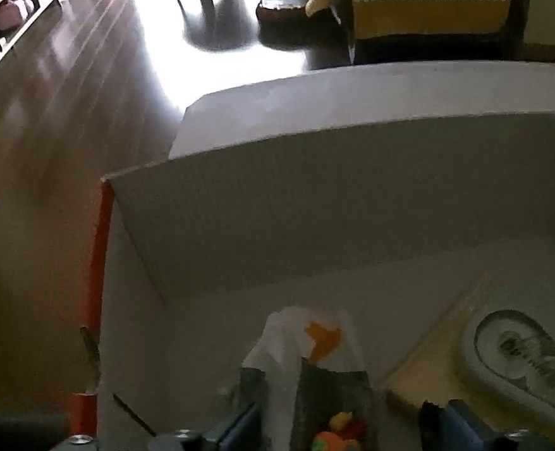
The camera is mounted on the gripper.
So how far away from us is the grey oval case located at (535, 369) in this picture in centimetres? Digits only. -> 19.4
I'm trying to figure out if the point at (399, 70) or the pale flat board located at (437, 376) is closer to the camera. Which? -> pale flat board located at (437, 376)
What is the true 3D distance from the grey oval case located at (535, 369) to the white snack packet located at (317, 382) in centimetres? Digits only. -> 10.6
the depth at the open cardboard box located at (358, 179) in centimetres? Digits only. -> 25.0
